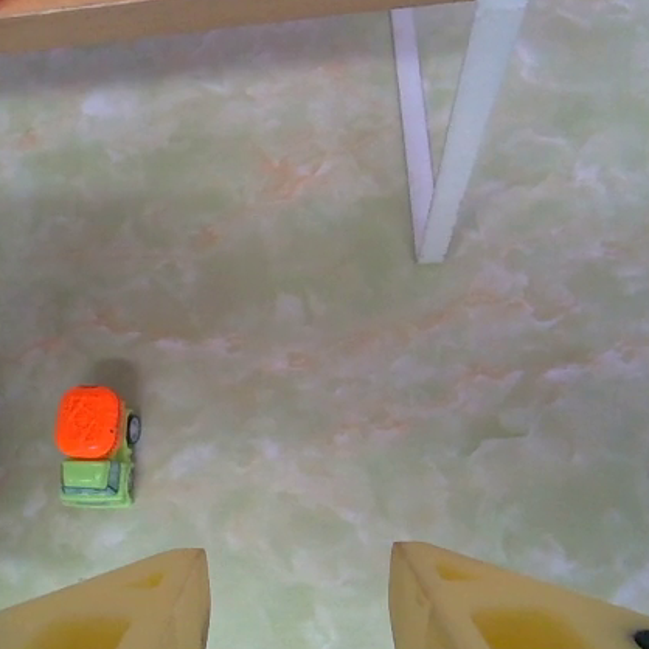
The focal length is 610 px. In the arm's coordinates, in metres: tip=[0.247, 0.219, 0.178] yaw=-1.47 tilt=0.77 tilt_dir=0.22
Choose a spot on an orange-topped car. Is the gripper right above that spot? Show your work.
Orange-topped car: pixel (93, 446)
Where the gripper would land: (349, 556)
Gap right in the picture ≈ -0.098 m
Gap up in the picture ≈ 0.044 m
Picture right, in the arm's axes = (cos(yaw), sin(yaw)) = (cos(-1.47), sin(-1.47)) = (0.101, -0.995)
Picture up, in the arm's axes = (-sin(yaw), cos(yaw)) = (0.995, 0.101)
Move = gap right × picture right + gap up × picture up = -0.098 × (0.101, -0.995) + 0.044 × (0.995, 0.101) = (0.034, 0.102) m
Target = tip + move = (0.247, 0.219) + (0.034, 0.102) = (0.281, 0.321) m
Length of the move = √(0.034² + 0.102²) = 0.108 m
Lined up (within 0.02 m)? 0.108 ≥ 0.02, so no
